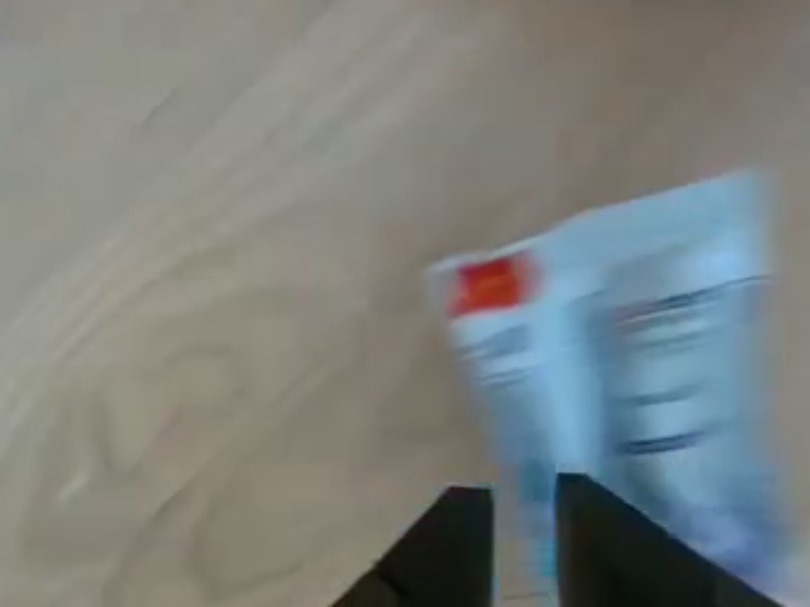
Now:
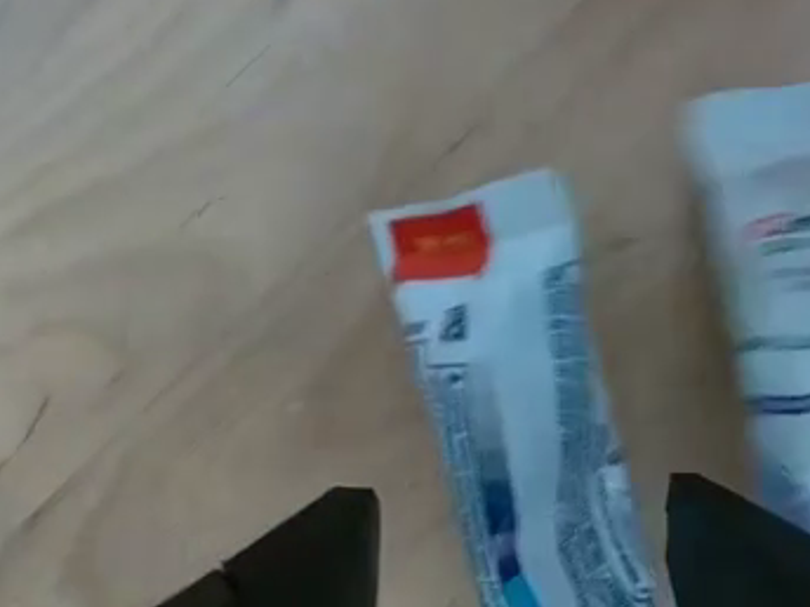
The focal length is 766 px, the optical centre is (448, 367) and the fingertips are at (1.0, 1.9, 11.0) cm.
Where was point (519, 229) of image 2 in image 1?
[557, 268]
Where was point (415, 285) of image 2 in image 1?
[475, 315]
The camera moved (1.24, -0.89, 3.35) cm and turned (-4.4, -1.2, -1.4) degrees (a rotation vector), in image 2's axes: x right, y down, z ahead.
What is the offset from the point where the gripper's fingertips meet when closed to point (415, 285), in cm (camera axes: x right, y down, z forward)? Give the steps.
In image 1: (475, 315)
Lens distortion: small
Corrected for the turn = (475, 315) rotated by (4.4, 1.2, 1.4) degrees = (493, 256)
Parallax in x = 493 − 415 = 78 px
Pixels from centre = 493 − 448 = 45 px
Depth = (focal length × move right − pixels from centre × move ahead) ÷ parallax = (766 × 1.24 − 45 × 3.35) ÷ 78 = (949.84 − 150.75) ÷ 78 = 799.09 ÷ 78 = 10.2 cm
Right of the camera = (x − centre x) × depth ÷ focal length = (415 − 448) × 10.2 ÷ 766 = -0.4 cm
Down from the camera = (y − centre y) × depth ÷ focal length = (285 − 367) × 10.2 ÷ 766 = -1.1 cm
Offset = (right, down, depth) − fingertips = (-0.4, -1.1, 10.2) − (1.0, 1.9, 11.0) = (-1.4, -3.0, -0.8) cm
Between the fingers? no
